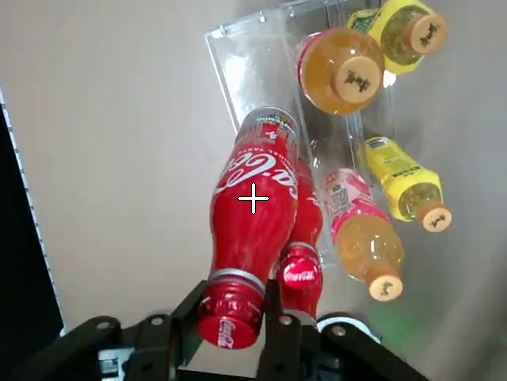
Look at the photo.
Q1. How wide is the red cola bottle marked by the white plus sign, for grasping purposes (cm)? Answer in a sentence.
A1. The width across the red cola bottle marked by the white plus sign works out to 4.4 cm.

